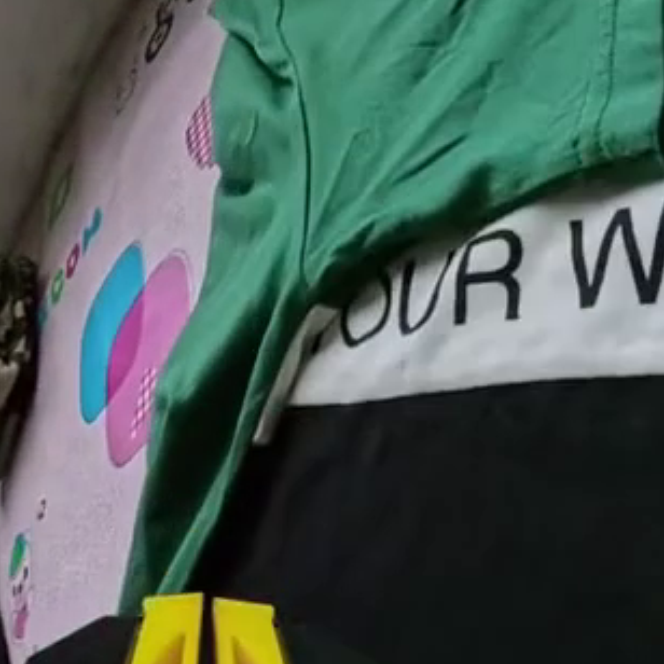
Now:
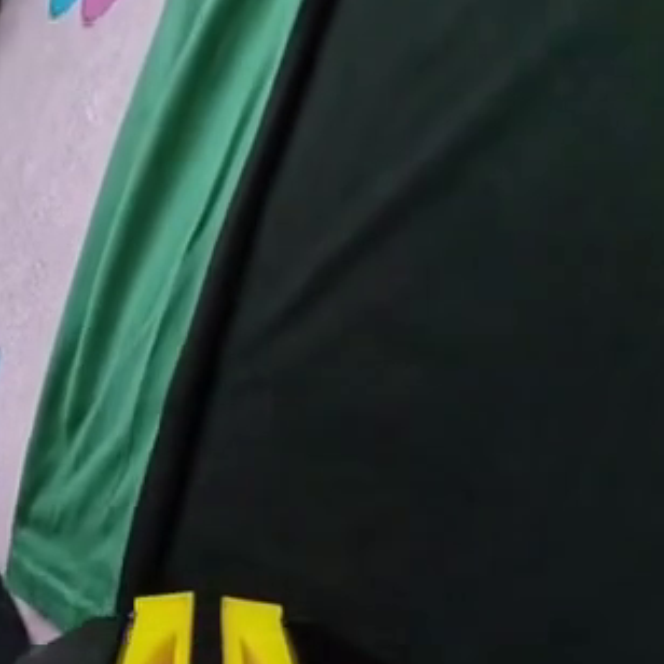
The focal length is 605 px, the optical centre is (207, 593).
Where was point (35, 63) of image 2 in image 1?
[75, 466]
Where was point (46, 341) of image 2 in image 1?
out of view
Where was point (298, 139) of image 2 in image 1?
out of view
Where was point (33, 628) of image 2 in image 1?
out of view
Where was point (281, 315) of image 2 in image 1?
out of view
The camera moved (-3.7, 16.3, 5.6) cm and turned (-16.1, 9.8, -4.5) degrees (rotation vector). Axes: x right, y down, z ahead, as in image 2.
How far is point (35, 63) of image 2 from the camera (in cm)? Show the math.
In image 1: (75, 466)
Lens distortion: too large to triangulate
Estimated depth ~ 33.5 cm
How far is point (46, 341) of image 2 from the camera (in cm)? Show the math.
In image 1: out of view, so can't triangulate
Estimated depth ~ 30.7 cm
